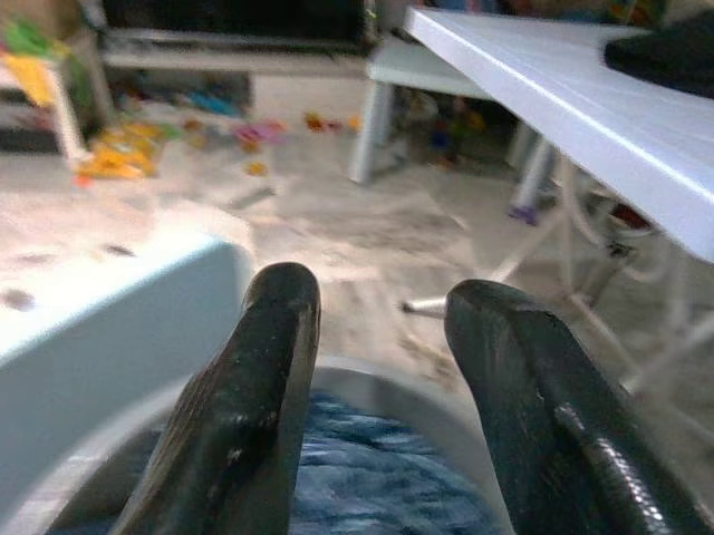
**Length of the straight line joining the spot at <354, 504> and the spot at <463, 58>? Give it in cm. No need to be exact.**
About 72 cm

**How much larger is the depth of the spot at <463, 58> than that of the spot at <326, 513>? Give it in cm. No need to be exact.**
About 49 cm

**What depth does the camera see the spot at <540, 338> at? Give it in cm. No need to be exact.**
About 7 cm

